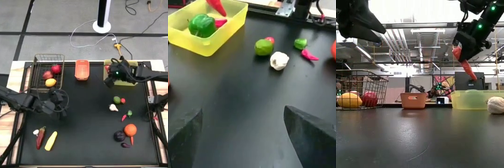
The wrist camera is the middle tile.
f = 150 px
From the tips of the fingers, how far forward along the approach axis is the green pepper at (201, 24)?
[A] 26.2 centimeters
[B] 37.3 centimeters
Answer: [B]
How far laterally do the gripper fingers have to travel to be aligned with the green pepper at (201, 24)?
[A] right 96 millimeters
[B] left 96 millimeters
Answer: [B]
